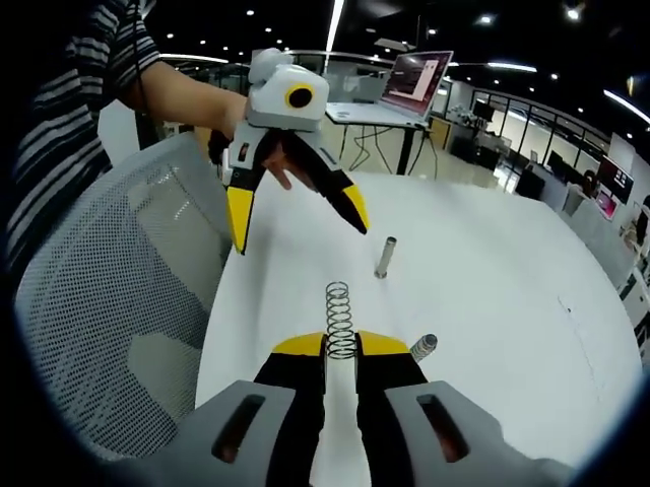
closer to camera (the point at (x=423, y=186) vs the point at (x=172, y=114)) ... the point at (x=172, y=114)
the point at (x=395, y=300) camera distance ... 9.4in
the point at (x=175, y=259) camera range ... 7.8in
